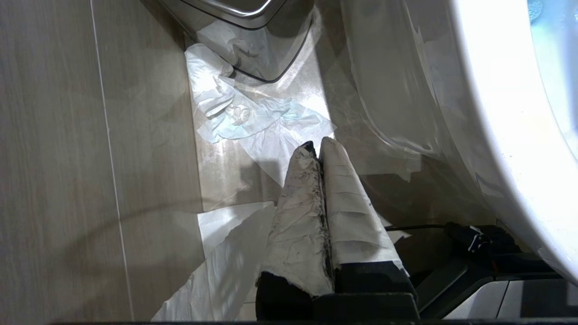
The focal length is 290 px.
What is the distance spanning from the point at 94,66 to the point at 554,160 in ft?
1.404

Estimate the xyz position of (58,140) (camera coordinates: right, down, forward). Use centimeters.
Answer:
(-21.5, -2.3, 27.5)

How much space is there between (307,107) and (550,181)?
0.477 meters

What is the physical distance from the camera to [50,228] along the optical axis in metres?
0.257

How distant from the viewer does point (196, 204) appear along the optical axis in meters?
0.605

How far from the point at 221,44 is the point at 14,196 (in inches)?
15.77

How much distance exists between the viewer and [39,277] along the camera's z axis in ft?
0.797

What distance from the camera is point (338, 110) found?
631 millimetres

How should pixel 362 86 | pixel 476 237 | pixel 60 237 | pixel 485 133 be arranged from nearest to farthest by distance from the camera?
1. pixel 485 133
2. pixel 60 237
3. pixel 476 237
4. pixel 362 86

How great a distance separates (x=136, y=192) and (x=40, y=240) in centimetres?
15.2

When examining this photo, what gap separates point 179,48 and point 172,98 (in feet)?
0.403

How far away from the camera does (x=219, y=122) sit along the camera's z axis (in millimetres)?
619

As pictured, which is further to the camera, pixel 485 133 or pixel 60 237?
pixel 60 237

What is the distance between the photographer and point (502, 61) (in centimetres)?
18.7

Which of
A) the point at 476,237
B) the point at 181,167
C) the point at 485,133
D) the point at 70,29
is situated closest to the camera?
the point at 485,133

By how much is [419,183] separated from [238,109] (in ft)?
1.327

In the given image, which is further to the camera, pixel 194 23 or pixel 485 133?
pixel 194 23

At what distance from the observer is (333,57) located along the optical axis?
24.76 inches

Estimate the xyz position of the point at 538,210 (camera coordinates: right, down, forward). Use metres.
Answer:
(0.158, 0.029, 0.191)

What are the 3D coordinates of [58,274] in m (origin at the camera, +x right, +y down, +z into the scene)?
(-0.204, 0.095, 0.260)

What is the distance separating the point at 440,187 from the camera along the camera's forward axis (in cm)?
62.1

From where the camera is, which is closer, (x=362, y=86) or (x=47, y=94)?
(x=47, y=94)

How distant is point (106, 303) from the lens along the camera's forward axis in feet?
1.043
